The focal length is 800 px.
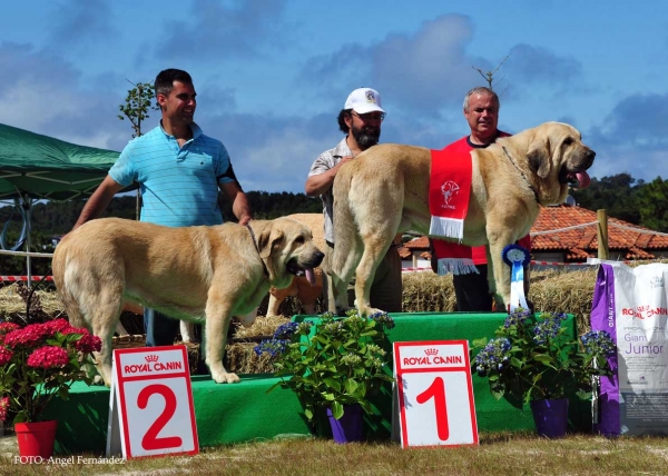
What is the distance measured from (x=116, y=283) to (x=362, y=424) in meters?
1.82

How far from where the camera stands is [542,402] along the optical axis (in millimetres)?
5262

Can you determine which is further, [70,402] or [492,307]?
[492,307]

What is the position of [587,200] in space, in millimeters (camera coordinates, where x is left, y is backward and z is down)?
(-15359, -48312, -2262)

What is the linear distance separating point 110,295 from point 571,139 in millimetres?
3318

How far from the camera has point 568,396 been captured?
220 inches

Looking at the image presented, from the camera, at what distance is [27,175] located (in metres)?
12.7

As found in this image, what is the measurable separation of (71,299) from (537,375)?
3035 mm

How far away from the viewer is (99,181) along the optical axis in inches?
543

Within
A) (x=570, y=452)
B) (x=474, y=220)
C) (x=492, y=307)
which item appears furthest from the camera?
(x=492, y=307)

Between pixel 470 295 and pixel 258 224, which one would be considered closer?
pixel 258 224

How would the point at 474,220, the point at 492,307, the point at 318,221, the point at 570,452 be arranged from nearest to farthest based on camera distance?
the point at 570,452 < the point at 474,220 < the point at 492,307 < the point at 318,221

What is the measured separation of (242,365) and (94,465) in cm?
317

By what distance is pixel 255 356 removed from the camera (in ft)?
24.7

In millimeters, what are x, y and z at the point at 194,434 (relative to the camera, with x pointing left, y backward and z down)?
(850, -4848, 1196)

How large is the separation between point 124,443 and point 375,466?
149cm

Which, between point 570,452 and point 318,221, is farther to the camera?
point 318,221

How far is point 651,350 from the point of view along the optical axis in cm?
537

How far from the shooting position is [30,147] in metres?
13.4

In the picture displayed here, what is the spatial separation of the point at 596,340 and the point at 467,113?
2106 mm

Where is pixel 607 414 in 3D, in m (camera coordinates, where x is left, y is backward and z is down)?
(-1.85, -5.38, 1.19)

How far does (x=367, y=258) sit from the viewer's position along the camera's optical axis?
17.5ft

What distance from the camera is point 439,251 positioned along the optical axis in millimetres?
6039
